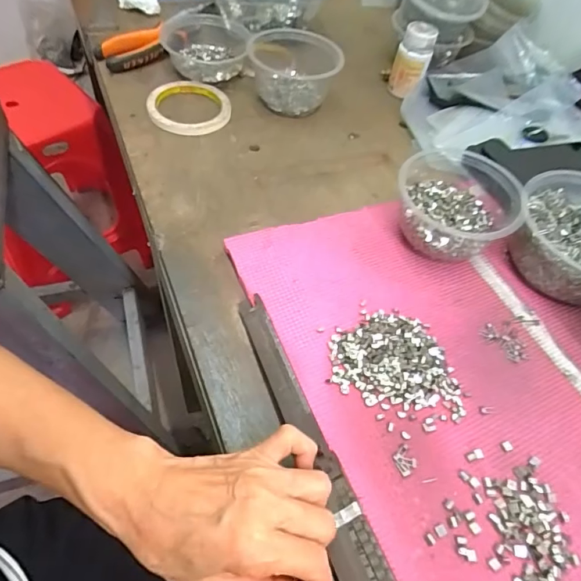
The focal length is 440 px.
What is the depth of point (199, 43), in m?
0.571
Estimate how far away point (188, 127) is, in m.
0.528
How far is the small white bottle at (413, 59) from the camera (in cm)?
59.0
